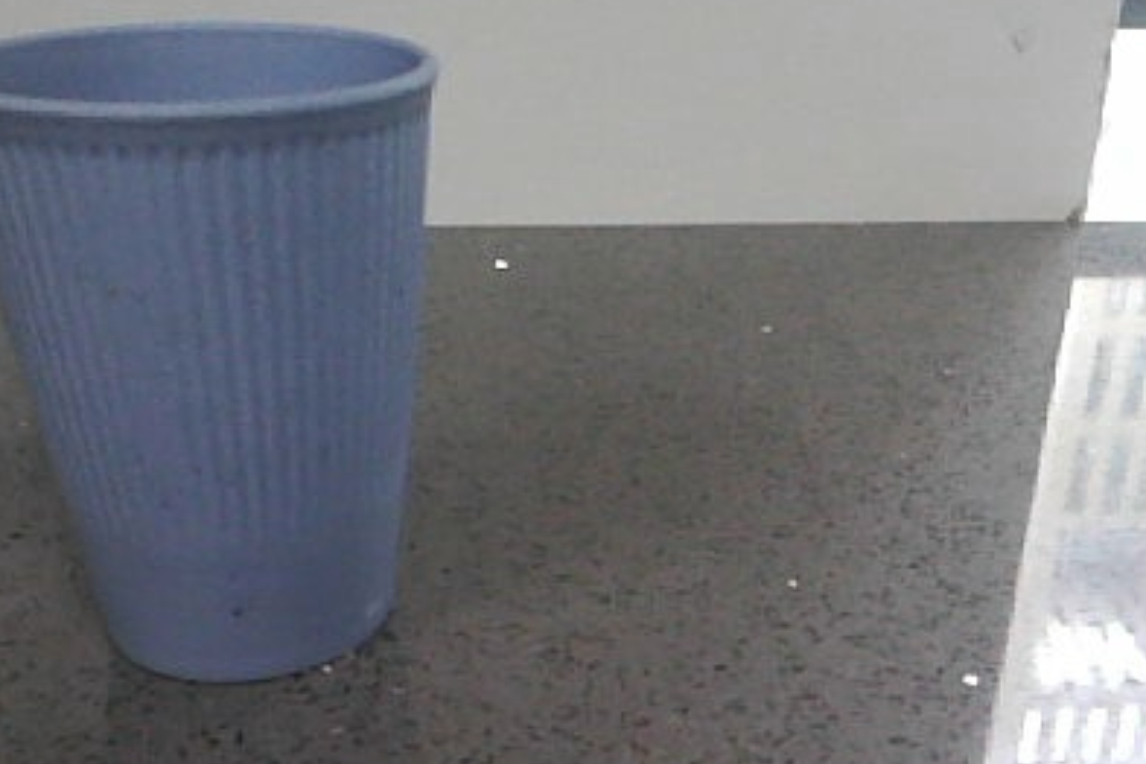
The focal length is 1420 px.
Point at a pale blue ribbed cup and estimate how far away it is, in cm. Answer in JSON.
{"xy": [199, 348], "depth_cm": 22.6}
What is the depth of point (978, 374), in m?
0.419
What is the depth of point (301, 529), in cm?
25.2
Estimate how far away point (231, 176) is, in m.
0.212
